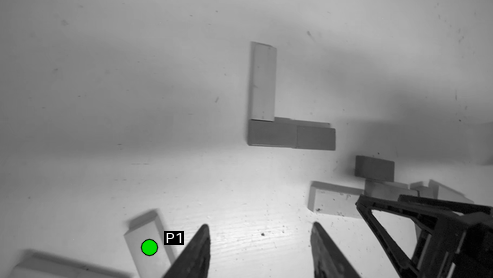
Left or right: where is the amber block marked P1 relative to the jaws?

Left.

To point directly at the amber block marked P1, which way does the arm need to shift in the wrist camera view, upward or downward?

Down.

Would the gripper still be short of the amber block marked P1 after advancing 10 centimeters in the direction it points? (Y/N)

N.

